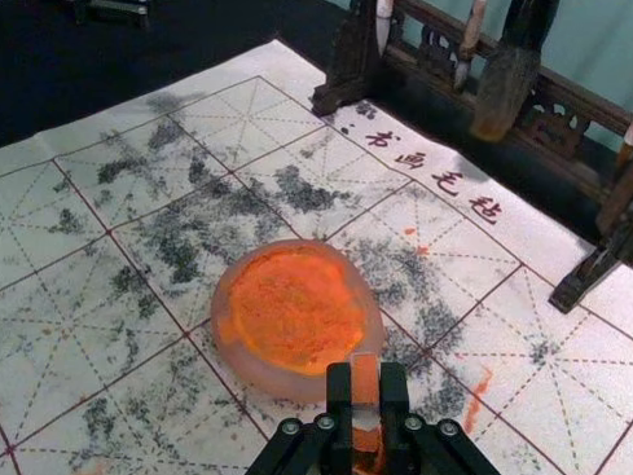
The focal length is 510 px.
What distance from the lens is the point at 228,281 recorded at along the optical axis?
0.990 feet

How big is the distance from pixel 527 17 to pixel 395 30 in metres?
0.172

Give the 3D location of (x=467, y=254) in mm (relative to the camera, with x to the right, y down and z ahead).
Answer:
(100, 11, 334)

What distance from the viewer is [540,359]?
0.937 ft

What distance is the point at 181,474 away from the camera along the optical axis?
252 millimetres

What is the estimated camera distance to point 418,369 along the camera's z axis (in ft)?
0.932

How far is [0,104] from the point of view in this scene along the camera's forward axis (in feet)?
1.445

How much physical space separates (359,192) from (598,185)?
160 millimetres

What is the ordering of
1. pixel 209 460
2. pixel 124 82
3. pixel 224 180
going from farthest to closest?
pixel 124 82, pixel 224 180, pixel 209 460

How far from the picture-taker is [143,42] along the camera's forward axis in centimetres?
51.6

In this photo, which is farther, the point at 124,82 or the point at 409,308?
the point at 124,82

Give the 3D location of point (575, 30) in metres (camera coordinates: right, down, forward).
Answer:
(0.208, -0.166, 0.389)

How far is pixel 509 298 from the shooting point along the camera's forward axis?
1.024 ft

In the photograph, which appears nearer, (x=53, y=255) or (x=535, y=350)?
(x=535, y=350)

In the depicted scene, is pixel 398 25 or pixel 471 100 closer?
pixel 471 100

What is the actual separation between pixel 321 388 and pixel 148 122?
0.281 m

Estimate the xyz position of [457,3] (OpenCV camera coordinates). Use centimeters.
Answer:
(13.3, -22.1, 46.4)

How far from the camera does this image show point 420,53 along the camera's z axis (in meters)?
0.378

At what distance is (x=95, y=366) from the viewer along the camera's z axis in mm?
288

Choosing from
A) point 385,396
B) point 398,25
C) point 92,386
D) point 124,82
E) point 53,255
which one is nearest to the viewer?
point 385,396

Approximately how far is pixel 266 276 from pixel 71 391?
119mm

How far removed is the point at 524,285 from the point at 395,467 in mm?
216

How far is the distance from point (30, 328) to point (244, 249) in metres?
0.131
